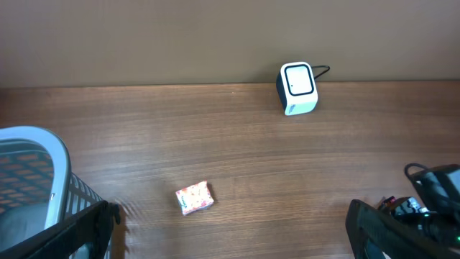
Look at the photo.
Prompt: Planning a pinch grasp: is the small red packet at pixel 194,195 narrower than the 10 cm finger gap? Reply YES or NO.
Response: YES

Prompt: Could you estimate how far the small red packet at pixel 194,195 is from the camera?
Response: 50.7 cm

